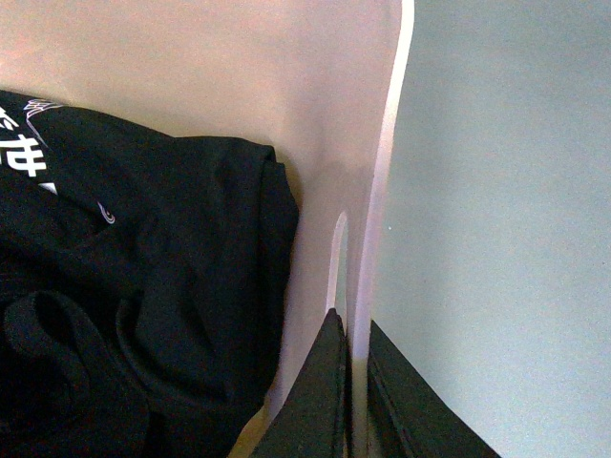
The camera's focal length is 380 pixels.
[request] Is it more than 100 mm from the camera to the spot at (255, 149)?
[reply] yep
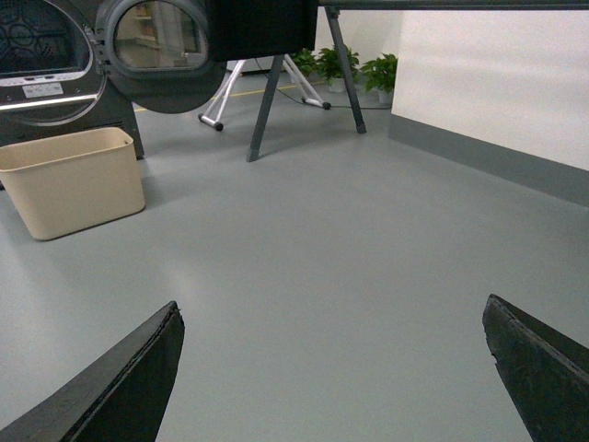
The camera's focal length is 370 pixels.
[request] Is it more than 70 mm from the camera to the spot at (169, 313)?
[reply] yep
